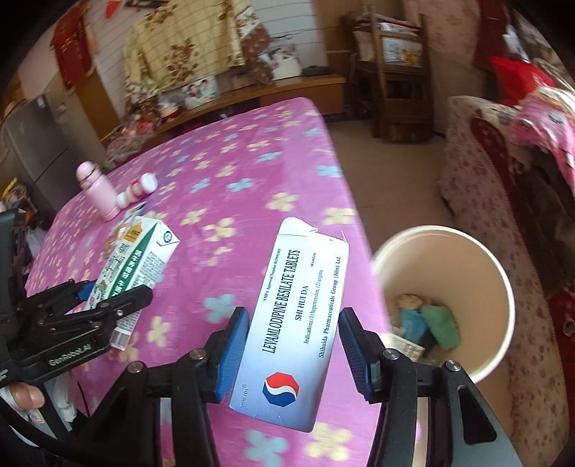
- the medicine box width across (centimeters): 4.3
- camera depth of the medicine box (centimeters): 10.8
